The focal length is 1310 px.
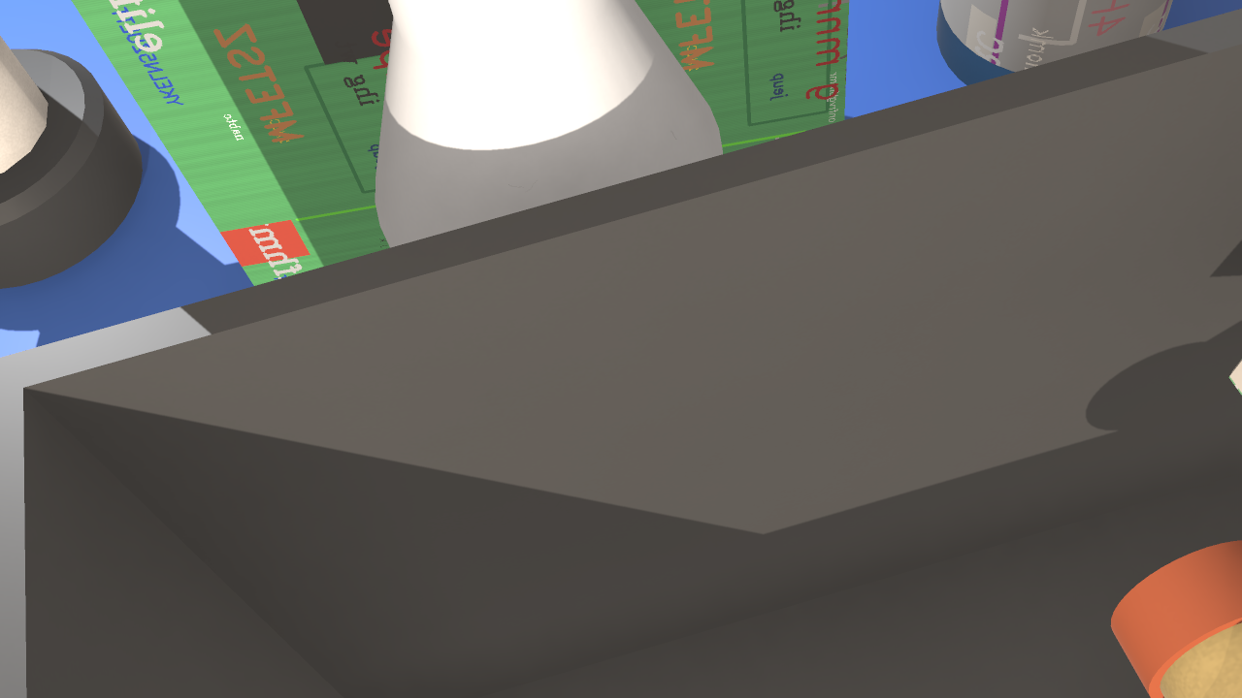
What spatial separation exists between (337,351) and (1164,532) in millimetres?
221

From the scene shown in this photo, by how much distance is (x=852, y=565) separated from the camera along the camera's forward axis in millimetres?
305

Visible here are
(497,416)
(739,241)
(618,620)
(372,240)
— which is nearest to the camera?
(739,241)

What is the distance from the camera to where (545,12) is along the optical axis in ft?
0.57

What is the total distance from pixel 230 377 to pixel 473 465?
0.05 metres

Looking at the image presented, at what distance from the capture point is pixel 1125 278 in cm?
22.4

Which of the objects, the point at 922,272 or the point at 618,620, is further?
the point at 618,620

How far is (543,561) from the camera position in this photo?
0.26m

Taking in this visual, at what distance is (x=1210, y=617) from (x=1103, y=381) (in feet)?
0.20

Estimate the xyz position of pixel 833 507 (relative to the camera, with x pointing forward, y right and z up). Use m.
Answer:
(0.274, 0.044, -0.033)

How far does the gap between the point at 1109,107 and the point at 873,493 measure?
0.370 ft

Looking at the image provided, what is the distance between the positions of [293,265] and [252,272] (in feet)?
0.04

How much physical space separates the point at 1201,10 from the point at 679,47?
20.5cm

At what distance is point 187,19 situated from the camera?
265 millimetres

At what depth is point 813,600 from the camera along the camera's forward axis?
0.32m

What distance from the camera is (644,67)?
0.640 feet

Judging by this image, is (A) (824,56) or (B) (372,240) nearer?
(A) (824,56)

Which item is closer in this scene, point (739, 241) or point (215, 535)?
point (739, 241)

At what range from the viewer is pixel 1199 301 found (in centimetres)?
23.8

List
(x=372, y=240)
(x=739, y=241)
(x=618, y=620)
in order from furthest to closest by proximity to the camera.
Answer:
(x=372, y=240), (x=618, y=620), (x=739, y=241)

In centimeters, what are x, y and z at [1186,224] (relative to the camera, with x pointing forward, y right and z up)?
(21.4, 9.3, 2.0)

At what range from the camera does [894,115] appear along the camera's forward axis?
0.585ft

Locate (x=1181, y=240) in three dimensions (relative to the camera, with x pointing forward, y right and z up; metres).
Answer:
(0.218, 0.094, 0.018)
